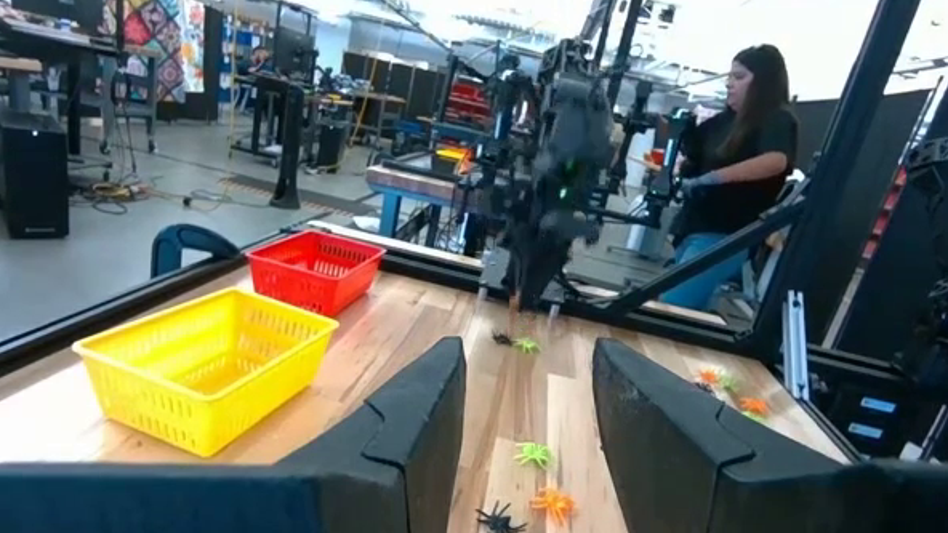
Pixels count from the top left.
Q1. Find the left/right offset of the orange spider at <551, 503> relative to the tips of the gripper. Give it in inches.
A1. The lateral move that lines the hand up with the orange spider at <551, 503> is 1.4 inches right.

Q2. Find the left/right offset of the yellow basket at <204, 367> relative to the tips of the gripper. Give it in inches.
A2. The lateral move that lines the hand up with the yellow basket at <204, 367> is 9.8 inches left.

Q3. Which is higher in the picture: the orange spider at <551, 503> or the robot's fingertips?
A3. In the picture, the robot's fingertips appear higher than the orange spider at <551, 503>.

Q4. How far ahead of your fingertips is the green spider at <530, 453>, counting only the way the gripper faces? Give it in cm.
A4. Only counting the approach direction, the green spider at <530, 453> is forward of the fingertip plane by 25.5 centimetres.

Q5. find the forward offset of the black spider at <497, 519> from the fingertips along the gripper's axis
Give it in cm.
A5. The forward offset of the black spider at <497, 519> from the gripper's fingertips along the gripper's axis is 17.5 centimetres.

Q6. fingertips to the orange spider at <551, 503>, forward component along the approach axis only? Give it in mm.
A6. Ignoring sideways offset, the orange spider at <551, 503> is ahead of the fingertips along the approach axis by 199 millimetres.

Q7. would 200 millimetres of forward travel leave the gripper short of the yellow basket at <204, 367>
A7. yes

